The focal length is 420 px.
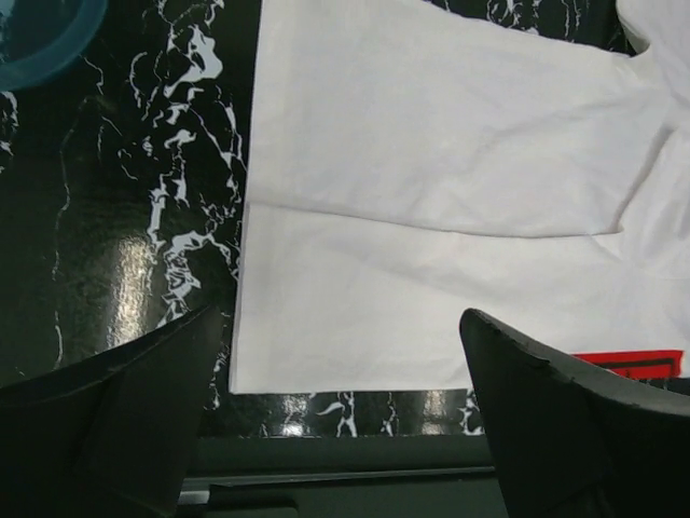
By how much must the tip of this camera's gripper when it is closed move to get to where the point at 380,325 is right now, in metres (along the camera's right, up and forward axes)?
(0.031, -0.034, 0.213)

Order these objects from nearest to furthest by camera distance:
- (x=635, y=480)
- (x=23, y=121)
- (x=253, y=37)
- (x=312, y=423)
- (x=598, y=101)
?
1. (x=635, y=480)
2. (x=23, y=121)
3. (x=253, y=37)
4. (x=312, y=423)
5. (x=598, y=101)

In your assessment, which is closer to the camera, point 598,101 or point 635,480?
point 635,480

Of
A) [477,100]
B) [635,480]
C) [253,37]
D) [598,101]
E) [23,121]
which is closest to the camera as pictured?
[635,480]

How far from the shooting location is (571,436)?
0.257 ft

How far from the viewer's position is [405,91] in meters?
0.361

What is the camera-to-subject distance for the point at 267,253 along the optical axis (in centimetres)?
33.2

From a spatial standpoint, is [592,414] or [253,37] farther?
[253,37]

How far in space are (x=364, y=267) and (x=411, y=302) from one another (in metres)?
0.053

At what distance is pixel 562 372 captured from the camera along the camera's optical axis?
8.7 centimetres

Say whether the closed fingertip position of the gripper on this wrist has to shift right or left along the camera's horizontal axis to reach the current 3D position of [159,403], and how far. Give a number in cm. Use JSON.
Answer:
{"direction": "left", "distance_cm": 4.3}

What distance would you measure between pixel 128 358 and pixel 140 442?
18 millimetres

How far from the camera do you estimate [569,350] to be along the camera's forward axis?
418mm

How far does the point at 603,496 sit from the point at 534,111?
1.313ft

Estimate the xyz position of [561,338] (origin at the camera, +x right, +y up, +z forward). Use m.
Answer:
(0.213, -0.075, 0.414)

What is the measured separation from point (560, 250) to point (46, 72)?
42.2 cm

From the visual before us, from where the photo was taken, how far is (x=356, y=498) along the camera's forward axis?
0.363 m

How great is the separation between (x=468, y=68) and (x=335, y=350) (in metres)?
0.277

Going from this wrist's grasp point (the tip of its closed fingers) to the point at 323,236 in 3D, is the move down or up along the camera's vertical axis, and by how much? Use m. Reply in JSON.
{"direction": "up", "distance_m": 0.041}

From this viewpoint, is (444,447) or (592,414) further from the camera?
(444,447)

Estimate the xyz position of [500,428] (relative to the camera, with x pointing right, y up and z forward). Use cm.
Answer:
(4.2, -4.5, 11.3)

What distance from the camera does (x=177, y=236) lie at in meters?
0.313

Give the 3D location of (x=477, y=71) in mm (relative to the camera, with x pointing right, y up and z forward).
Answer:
(119, 174, 380)

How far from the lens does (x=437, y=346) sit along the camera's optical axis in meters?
0.376

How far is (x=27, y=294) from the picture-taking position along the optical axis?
28.6 cm

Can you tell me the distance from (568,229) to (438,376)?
0.195 meters

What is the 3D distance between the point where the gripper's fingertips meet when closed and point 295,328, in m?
0.199
